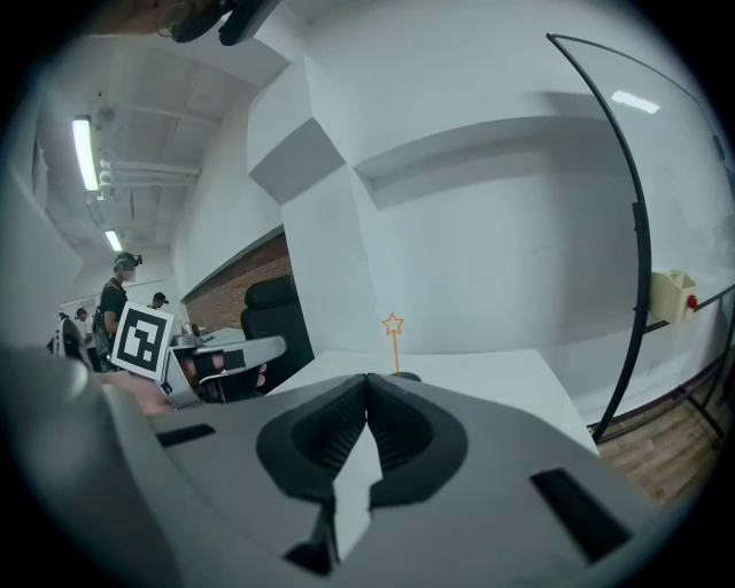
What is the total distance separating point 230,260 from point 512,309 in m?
1.901

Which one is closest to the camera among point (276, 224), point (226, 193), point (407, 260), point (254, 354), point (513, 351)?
point (254, 354)

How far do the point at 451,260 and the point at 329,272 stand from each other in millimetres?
483

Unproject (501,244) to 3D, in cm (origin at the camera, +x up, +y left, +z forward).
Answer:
(17.8, -48.7, 53.0)

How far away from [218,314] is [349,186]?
2.457 m

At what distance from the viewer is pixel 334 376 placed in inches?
20.65

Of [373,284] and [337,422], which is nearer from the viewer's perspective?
[337,422]

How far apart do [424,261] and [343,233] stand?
1.093 feet

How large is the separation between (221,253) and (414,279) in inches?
64.32

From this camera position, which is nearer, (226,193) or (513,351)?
(513,351)

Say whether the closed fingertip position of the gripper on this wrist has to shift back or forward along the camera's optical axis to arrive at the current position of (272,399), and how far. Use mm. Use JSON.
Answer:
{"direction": "back", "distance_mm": 37}

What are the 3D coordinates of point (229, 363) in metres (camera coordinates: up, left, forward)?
(-0.074, 0.145, 0.145)

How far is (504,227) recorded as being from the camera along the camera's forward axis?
20.17 inches

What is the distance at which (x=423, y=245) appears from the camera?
66.3cm

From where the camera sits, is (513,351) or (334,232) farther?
(334,232)

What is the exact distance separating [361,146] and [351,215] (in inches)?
10.77

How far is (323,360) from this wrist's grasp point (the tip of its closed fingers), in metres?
0.611

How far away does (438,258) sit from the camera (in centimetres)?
64.8

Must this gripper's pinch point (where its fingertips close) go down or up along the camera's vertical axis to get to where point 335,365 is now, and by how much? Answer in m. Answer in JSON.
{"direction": "down", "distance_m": 0.211}

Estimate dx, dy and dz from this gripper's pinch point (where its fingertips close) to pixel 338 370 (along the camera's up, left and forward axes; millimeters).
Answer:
(-213, 96, 453)

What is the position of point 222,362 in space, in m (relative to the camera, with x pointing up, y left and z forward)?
(-0.074, 0.154, 0.144)

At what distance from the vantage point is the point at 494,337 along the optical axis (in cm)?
59.9

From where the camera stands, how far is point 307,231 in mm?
682

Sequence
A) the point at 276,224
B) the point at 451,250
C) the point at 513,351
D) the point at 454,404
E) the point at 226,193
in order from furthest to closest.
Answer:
the point at 226,193 → the point at 276,224 → the point at 451,250 → the point at 513,351 → the point at 454,404

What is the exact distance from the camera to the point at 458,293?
0.637m

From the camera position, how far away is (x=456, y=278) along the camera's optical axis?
631mm

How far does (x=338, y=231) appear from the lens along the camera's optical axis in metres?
0.615
